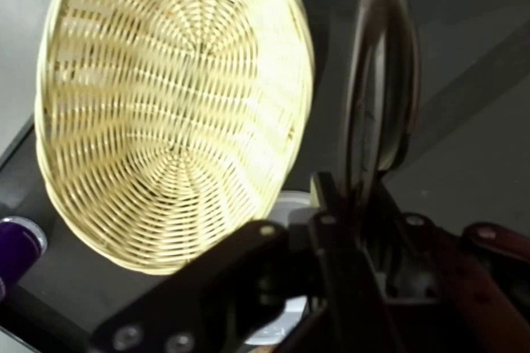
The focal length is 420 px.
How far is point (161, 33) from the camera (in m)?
0.28
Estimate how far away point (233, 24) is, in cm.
27.7
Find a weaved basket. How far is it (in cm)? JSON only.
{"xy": [175, 93], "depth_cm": 29.9}
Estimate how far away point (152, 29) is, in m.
0.27
